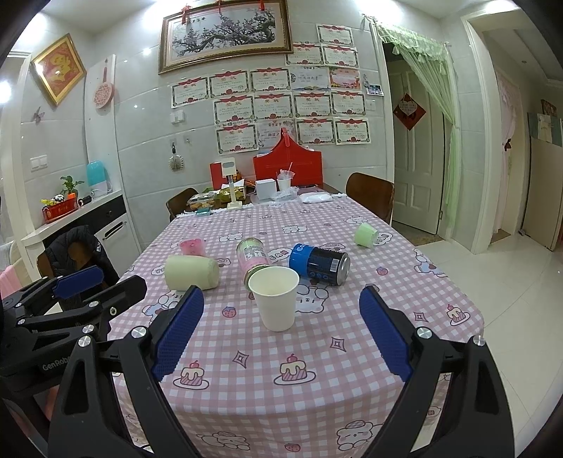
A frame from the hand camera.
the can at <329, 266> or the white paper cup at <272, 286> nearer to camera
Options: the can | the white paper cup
the white paper cup
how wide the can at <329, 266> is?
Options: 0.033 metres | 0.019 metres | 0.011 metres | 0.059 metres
0.059 metres
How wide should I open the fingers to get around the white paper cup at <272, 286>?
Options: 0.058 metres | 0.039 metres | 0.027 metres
0.058 metres
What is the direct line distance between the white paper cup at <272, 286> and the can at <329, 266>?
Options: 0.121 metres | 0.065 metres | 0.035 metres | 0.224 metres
0.121 metres
